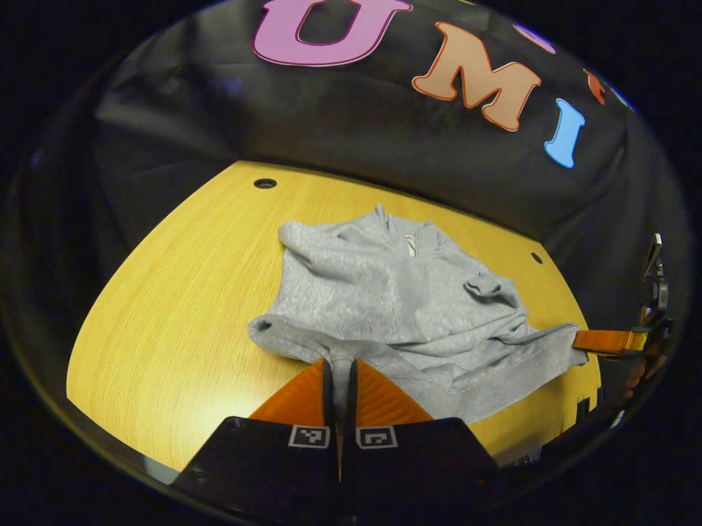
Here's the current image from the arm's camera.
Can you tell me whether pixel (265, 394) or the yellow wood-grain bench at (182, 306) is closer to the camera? Pixel (265, 394).
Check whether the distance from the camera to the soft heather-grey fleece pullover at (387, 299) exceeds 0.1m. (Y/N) Y.
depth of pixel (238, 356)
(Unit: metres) 0.214m.
